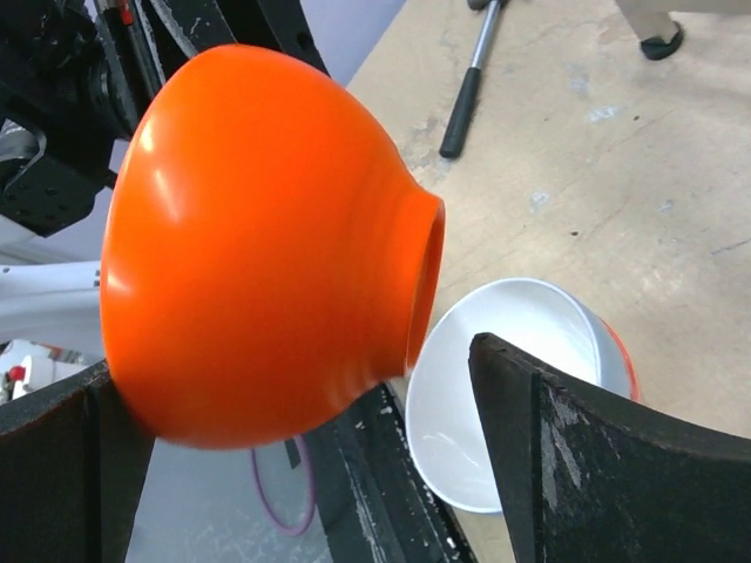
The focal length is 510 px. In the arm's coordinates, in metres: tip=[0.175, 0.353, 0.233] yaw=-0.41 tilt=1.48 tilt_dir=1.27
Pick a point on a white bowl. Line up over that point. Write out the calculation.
White bowl: pixel (521, 310)
Where the gripper would land: (636, 449)
Error right in the image ≈ -0.014 m
Error up in the image ≈ 0.067 m
Image right, in the arm's axes = (cos(yaw), sin(yaw)) = (cos(-0.41), sin(-0.41)) = (0.917, -0.399)
Image up, in the arm's axes = (-sin(yaw), cos(yaw)) = (0.399, 0.917)
Move = error right * image right + error up * image up = -0.014 * (0.917, -0.399) + 0.067 * (0.399, 0.917) = (0.014, 0.067) m
Target = tip + move = (0.175, 0.353) + (0.014, 0.067) = (0.189, 0.420) m
Distance to move = sqrt(0.014^2 + 0.067^2) = 0.068 m
Lined up already (within 0.02 m)? 0.068 >= 0.02, so no
